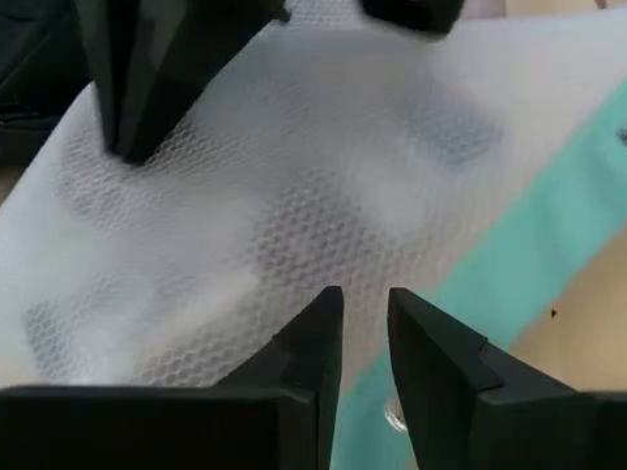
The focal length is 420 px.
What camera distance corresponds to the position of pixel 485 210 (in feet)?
0.493

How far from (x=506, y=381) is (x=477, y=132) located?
0.411 feet

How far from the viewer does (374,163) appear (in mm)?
168

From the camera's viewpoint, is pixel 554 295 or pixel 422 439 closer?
pixel 422 439

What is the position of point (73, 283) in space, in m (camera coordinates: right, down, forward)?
(-0.102, 0.021, 0.182)

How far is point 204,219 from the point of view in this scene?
0.175 m

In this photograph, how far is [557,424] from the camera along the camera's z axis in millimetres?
39

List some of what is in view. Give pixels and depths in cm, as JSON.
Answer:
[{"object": "teal strip", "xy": [558, 223], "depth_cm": 14.7}]

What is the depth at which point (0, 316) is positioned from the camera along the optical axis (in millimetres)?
186

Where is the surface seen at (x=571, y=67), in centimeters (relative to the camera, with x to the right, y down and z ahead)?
(10.3, -6.7, 16.4)

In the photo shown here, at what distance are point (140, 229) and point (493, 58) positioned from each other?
167 mm

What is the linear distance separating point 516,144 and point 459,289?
6.1 cm

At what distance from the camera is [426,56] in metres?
0.183

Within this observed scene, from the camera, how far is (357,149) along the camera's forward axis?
17.2cm

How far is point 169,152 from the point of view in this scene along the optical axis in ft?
0.593

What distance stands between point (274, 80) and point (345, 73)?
3.2 centimetres

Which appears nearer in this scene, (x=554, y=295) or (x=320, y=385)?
(x=320, y=385)

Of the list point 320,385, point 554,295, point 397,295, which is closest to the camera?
point 320,385
